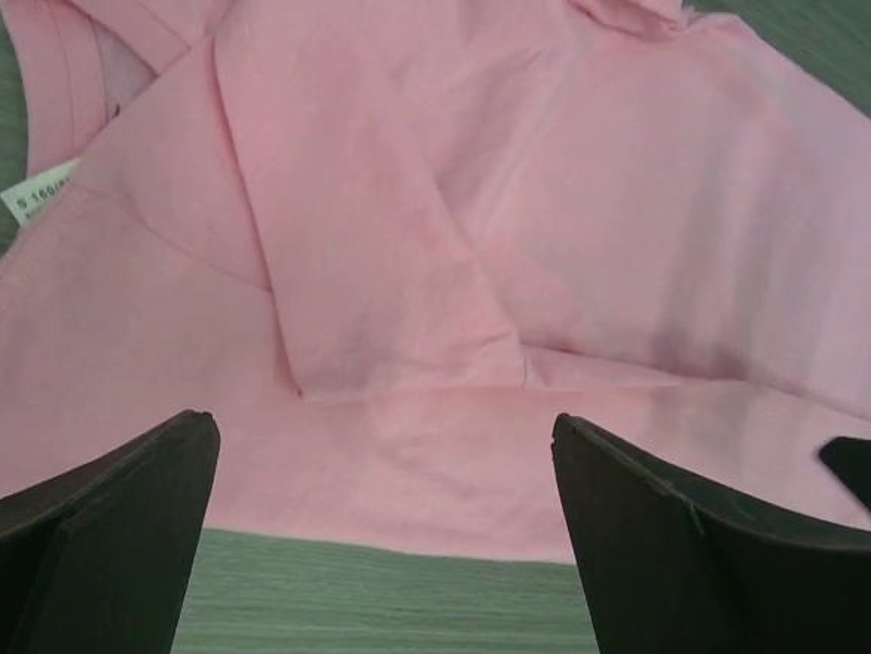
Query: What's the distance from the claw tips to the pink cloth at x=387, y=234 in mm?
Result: The gap is 126 mm.
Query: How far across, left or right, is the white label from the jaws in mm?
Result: Estimate: 123 mm to the left.
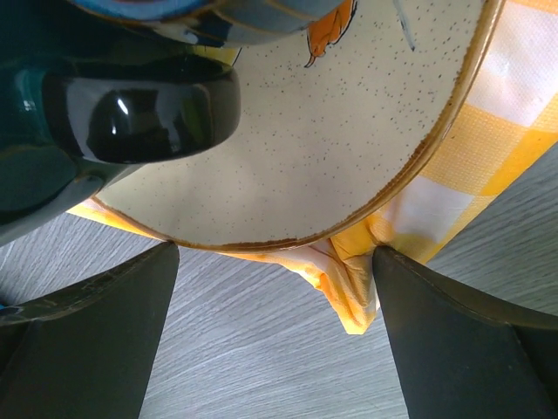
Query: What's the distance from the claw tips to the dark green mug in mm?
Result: The gap is 98 mm.
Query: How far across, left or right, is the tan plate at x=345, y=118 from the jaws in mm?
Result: Estimate: 23 mm to the right.
